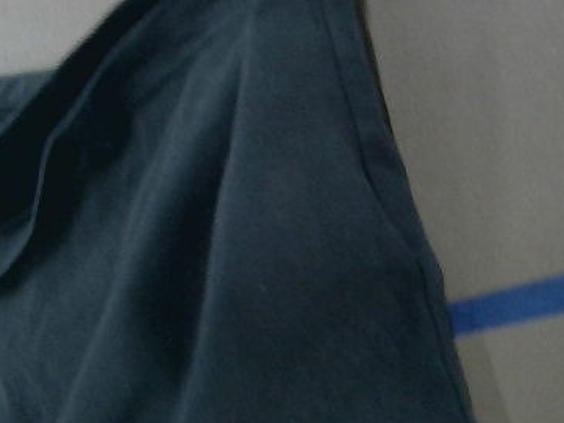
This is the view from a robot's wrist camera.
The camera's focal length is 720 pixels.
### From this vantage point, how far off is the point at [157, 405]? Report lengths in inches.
about 9.6 in

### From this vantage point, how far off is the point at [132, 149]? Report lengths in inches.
about 10.5 in

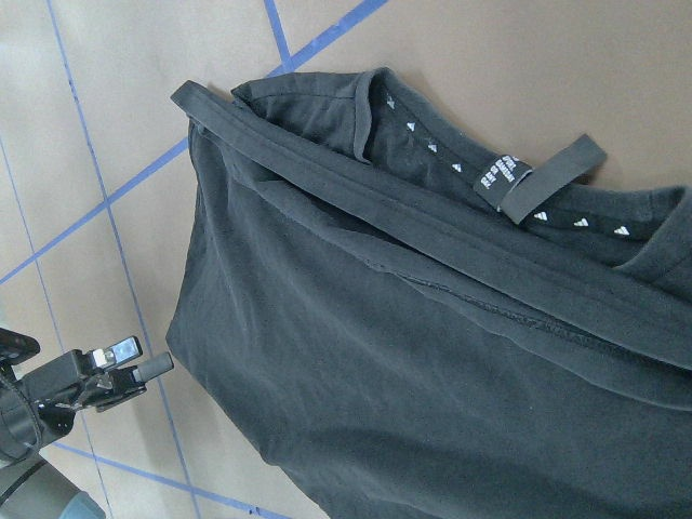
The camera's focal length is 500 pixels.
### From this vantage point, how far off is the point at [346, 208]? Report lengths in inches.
about 13.6 in

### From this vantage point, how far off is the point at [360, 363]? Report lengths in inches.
about 15.0 in

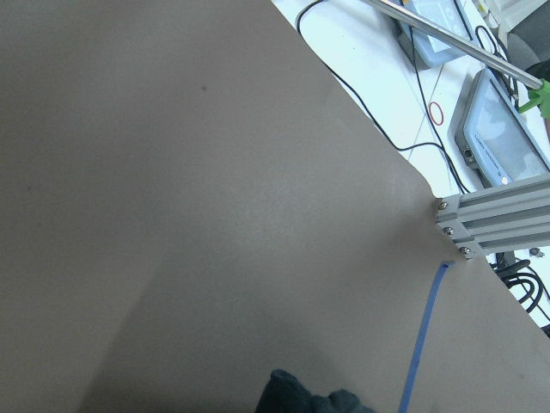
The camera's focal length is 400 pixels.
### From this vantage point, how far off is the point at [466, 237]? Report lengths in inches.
about 15.7 in

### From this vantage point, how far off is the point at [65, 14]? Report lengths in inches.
about 8.9 in

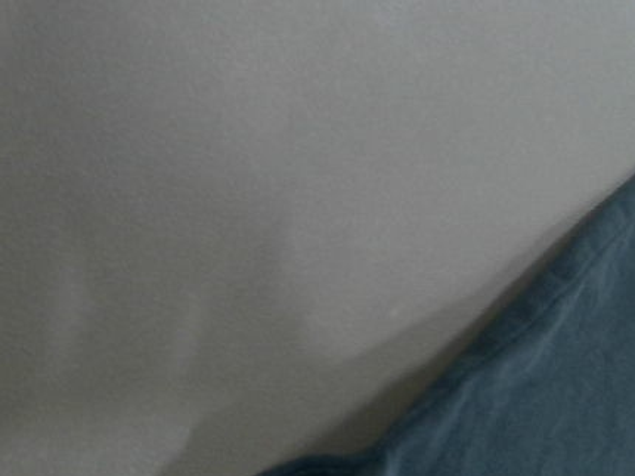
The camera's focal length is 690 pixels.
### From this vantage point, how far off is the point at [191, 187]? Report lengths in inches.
about 5.5 in

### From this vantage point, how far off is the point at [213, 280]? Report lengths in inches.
about 5.7 in

